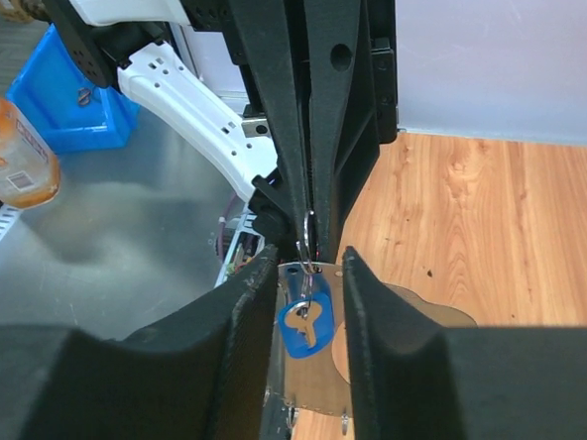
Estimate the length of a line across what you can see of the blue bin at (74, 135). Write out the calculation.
Physical span ≈ 19.9 cm
Edge pixels: (26, 62), (117, 147)
Span in pixels = √((117 - 26)² + (147 - 62)²) = 125 px
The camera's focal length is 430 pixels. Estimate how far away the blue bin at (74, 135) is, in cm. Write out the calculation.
Depth = focal length · physical span / span in pixels = 430 · 19.9 / 125 = 68.5 cm
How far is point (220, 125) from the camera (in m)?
0.454
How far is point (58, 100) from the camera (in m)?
0.735
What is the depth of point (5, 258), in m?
0.585
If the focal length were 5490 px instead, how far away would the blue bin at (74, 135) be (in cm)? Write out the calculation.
Depth = focal length · physical span / span in pixels = 5490 · 19.9 / 125 = 874.0 cm
